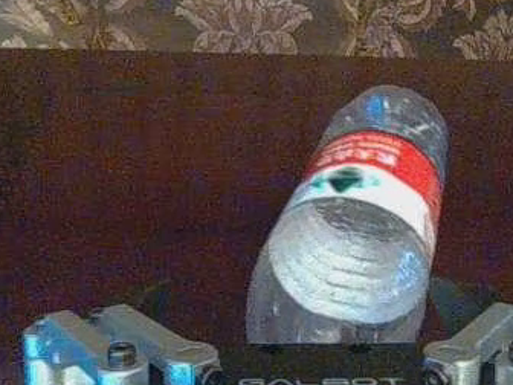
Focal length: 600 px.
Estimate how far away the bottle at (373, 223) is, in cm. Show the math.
True size ~ 6.3 cm
Endpoints: (284, 208), (436, 235)
Apparent size = sqrt((436 - 284)**2 + (235 - 208)**2) = 154 px
Distance = focal length * true size / apparent size = 600 * 6.3 / 154 = 24.5 cm
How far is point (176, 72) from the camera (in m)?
0.457
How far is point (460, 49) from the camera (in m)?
1.441
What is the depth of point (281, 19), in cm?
142.2
